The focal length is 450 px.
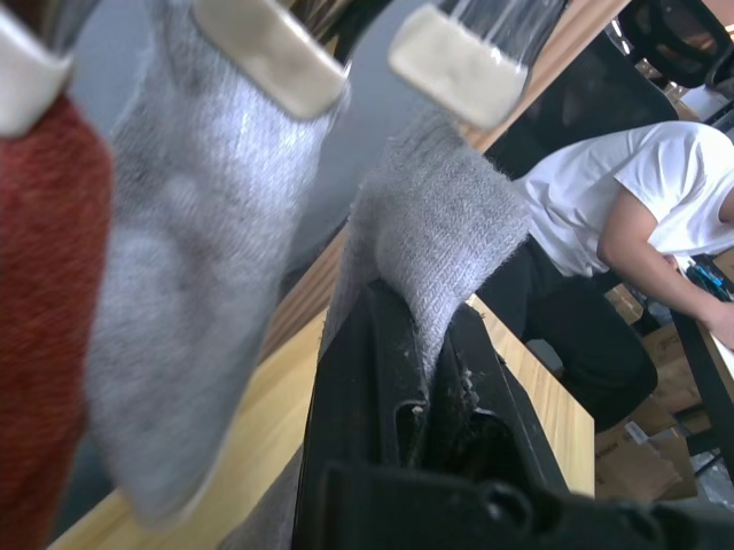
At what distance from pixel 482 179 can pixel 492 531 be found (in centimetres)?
5.1

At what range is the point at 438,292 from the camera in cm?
7.2

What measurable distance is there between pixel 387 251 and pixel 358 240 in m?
0.01

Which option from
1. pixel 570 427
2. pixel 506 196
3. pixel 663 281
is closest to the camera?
pixel 506 196

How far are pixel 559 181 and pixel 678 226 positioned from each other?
0.24 meters

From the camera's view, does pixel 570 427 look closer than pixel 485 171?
No

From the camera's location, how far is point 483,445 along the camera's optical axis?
0.06 meters

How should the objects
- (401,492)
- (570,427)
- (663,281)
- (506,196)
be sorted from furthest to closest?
(663,281) > (570,427) > (506,196) > (401,492)

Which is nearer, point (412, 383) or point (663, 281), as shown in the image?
point (412, 383)

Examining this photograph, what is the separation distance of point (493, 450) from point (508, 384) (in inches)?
0.41

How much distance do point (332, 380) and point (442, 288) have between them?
22 mm

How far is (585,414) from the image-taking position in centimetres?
46.3

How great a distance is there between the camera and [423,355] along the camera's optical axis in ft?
0.23

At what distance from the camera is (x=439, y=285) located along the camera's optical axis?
7.2 cm

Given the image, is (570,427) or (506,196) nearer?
(506,196)

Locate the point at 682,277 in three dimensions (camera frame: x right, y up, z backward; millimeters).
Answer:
(608, -8, -865)

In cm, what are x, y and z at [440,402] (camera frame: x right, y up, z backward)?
(1.1, -1.9, -6.6)

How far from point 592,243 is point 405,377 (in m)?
0.97

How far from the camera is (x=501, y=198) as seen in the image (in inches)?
2.93

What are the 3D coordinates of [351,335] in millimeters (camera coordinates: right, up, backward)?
(-3, -9, -70)

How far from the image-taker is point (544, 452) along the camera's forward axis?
0.203ft

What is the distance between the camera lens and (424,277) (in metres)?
0.07

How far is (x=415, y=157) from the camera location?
0.08 m
